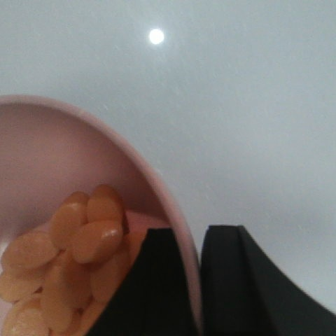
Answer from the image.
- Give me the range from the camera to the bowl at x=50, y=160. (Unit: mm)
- The bowl at x=50, y=160 sits about 149 mm away.
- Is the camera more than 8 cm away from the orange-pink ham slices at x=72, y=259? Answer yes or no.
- Yes
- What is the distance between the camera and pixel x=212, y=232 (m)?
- Looks like 0.110 m.
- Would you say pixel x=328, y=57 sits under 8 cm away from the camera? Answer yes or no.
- No
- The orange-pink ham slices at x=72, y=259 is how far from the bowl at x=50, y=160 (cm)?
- Best guess: 4.4 cm.
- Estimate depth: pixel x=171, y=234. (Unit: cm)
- Depth: 11.0 cm.
